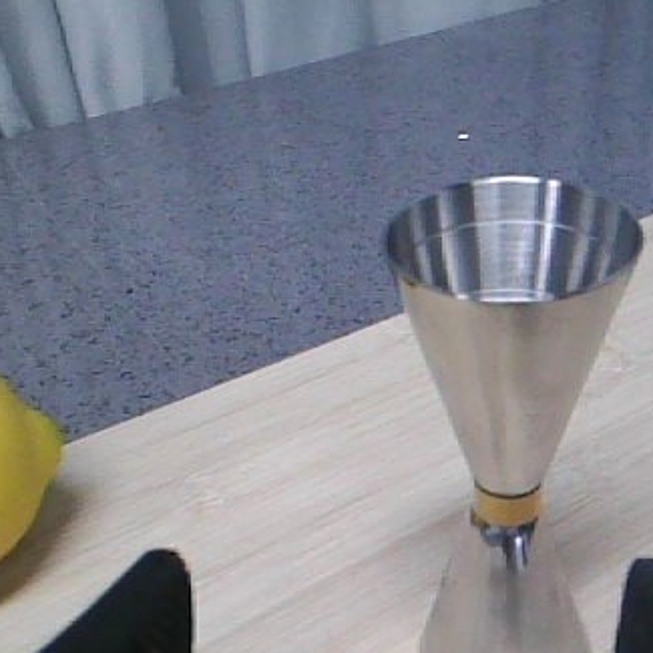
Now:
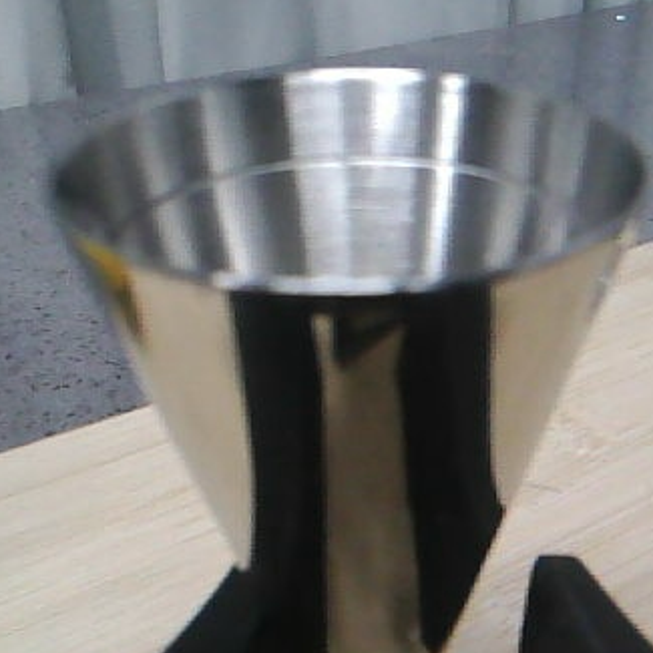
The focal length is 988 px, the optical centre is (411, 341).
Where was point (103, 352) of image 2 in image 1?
[256, 312]
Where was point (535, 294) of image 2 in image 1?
[592, 299]
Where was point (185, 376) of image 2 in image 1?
[453, 330]
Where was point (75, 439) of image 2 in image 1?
[263, 374]
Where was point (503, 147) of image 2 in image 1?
[578, 215]
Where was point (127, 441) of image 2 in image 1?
[299, 374]
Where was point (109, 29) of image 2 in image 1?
[204, 35]
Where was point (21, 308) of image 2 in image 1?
[186, 281]
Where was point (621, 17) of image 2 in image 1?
out of view
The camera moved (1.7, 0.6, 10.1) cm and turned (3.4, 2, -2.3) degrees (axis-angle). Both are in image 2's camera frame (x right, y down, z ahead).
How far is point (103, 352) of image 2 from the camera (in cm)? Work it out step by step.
In image 1: (256, 312)
Lens distortion: small
With the camera's turn undone = (256, 312) rotated by (-3.4, -2, 2.3) degrees = (221, 364)
Parallax in x = 221 - 103 = 118 px
Pixels from centre = 221 - 411 = -190 px
Depth = (focal length × move right - pixels from centre × move ahead) / parallax = (988 × 1.7 - (-190) × 10.1) / 118 = (1679.6 - (-1919)) / 118 = 3598.6 / 118 = 30.5 cm
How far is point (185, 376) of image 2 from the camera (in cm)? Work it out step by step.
In image 1: (453, 330)
Lens distortion: small
With the camera's turn undone = (453, 330) rotated by (-3.4, -2, 2.3) degrees = (418, 390)
Parallax in x = 418 - 185 = 233 px
Pixels from centre = 418 - 411 = 7 px
Depth = (focal length × move right - pixels from centre × move ahead) / parallax = (988 × 1.7 - 7 × 10.1) / 233 = (1679.6 - 70.7) / 233 = 1608.9 / 233 = 6.9 cm
